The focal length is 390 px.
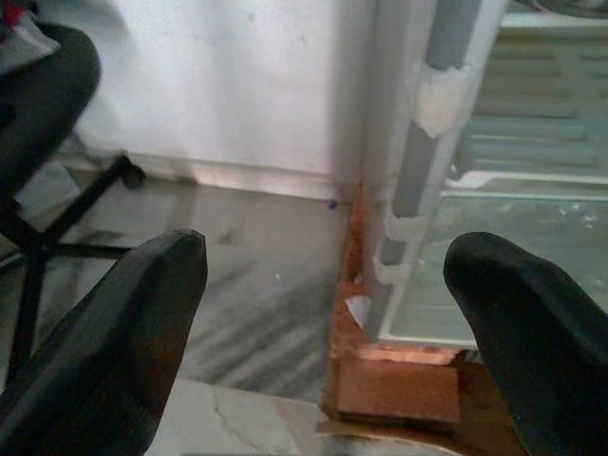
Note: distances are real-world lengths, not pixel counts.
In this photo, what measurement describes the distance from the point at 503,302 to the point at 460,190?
0.340 meters

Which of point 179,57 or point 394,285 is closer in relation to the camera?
point 394,285

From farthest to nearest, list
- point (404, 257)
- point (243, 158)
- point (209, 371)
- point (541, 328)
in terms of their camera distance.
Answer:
1. point (243, 158)
2. point (209, 371)
3. point (404, 257)
4. point (541, 328)

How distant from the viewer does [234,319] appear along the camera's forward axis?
0.816 metres

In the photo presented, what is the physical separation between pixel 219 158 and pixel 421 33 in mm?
799

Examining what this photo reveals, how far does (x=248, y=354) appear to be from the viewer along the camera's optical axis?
0.776m

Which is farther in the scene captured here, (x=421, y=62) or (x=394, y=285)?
(x=394, y=285)

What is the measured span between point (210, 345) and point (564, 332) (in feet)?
2.617

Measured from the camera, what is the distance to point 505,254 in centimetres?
7.9

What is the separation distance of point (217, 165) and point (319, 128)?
295mm

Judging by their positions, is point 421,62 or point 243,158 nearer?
point 421,62

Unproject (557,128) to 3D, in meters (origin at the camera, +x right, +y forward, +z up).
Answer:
(0.259, 0.398, 0.102)

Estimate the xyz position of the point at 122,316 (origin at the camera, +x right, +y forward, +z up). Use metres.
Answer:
(-0.029, 0.062, -0.014)

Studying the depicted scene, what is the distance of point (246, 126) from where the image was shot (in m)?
0.843

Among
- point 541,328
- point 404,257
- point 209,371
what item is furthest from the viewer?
point 209,371

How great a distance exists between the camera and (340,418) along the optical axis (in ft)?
2.177

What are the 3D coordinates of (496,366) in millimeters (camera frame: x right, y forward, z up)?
(40, 82, -30)

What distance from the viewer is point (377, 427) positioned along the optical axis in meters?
0.647

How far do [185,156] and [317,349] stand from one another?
55.8cm

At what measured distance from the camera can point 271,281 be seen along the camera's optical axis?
0.855m

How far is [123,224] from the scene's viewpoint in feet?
3.125

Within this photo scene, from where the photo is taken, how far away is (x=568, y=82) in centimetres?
43.5

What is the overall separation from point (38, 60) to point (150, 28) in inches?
8.19
